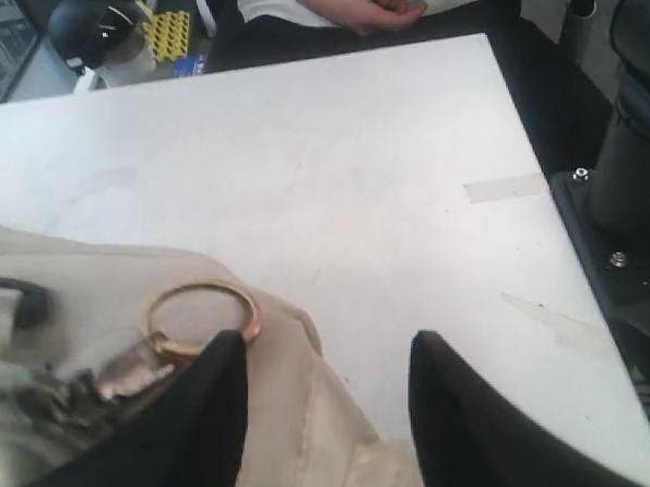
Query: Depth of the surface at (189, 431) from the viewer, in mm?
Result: 78
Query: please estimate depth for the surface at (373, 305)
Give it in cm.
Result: 35.6
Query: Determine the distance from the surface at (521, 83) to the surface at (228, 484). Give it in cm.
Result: 50.5
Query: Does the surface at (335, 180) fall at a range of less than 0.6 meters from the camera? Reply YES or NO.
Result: YES.
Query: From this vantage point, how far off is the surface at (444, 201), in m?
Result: 0.401
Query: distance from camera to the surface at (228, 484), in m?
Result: 0.103
